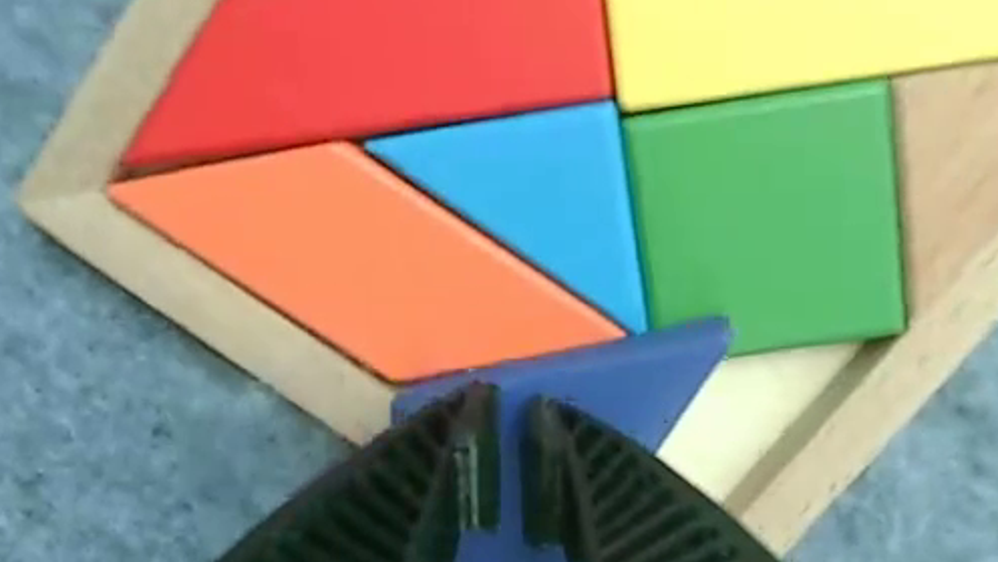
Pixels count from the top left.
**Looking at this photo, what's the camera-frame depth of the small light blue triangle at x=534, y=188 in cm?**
12.2

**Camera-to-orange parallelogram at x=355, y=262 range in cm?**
12.7

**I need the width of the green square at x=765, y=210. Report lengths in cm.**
3.5

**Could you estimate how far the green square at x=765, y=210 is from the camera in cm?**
12.2

